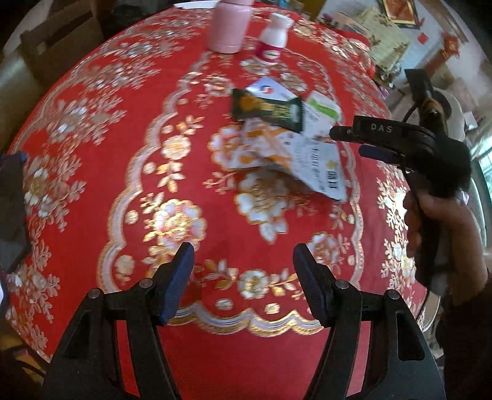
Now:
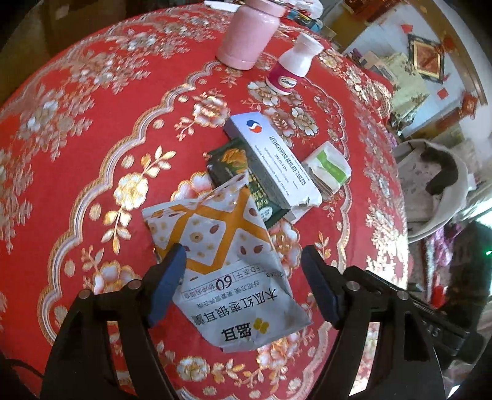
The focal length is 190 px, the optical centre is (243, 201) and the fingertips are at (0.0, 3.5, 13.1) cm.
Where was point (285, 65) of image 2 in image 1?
[266, 41]
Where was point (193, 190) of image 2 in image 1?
[225, 138]
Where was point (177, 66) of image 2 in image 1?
[180, 61]
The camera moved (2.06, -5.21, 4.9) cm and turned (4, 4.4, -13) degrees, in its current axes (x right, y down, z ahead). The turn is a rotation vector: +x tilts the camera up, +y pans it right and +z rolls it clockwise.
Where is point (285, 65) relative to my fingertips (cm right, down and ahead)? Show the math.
Match in image 1: (266, 41)
Lens distortion: too large to triangulate
Depth ≈ 22.6 cm
Right of the camera ≈ 6.3 cm
Down from the camera ≈ -20.3 cm
Offset = (right, down, depth) - fingertips = (6.3, -20.3, 22.6) - (0.0, 3.5, 13.1) = (6.3, -23.8, 9.5) cm
Would closing now pinch that exact spot? no
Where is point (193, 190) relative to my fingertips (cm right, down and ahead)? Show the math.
Match in image 1: (225, 138)
Lens distortion: too large to triangulate
Depth ≈ 16.0 cm
Right of the camera = (x - centre x) · depth / focal length = (193 - 243) · 16.0 / 190 = -4.2 cm
Down from the camera = (y - centre y) · depth / focal length = (190 - 201) · 16.0 / 190 = -0.9 cm
Offset = (right, down, depth) - fingertips = (-4.2, -0.9, 16.0) - (0.0, 3.5, 13.1) = (-4.2, -4.4, 2.9) cm
Would closing now pinch that exact spot? no
